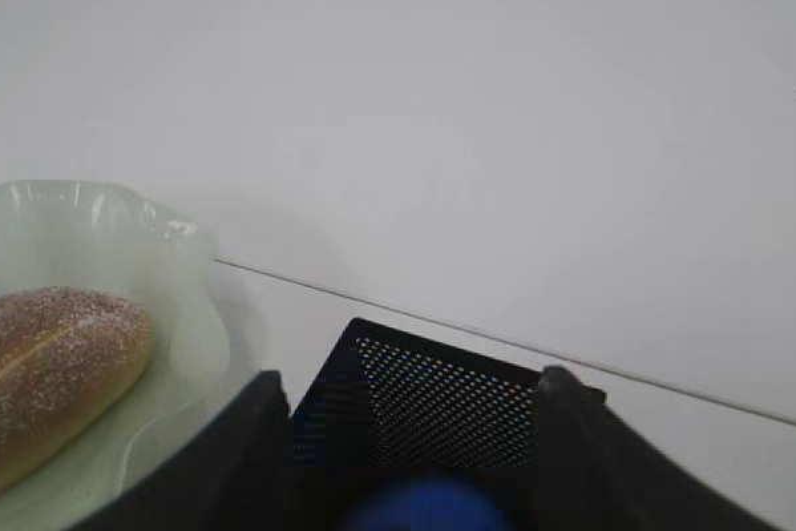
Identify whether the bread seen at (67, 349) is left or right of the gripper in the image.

left

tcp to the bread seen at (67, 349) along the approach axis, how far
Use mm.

124

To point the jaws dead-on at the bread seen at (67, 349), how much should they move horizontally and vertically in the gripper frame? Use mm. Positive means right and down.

[-131, 70]

